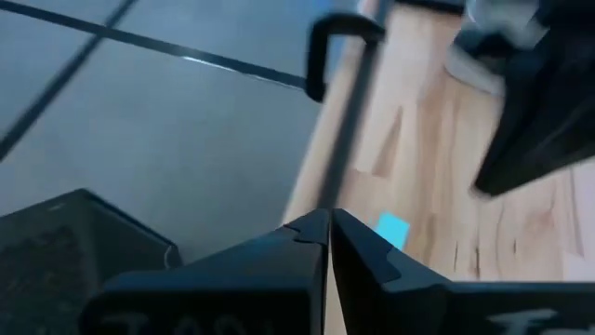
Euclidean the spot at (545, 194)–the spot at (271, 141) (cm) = 103.9
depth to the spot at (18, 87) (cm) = 140.4
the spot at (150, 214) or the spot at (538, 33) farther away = spot at (150, 214)
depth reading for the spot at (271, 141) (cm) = 127.2
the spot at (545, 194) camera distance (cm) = 31.8
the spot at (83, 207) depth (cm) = 56.7
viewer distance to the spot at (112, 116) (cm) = 132.0
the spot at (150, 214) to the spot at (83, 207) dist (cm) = 58.7
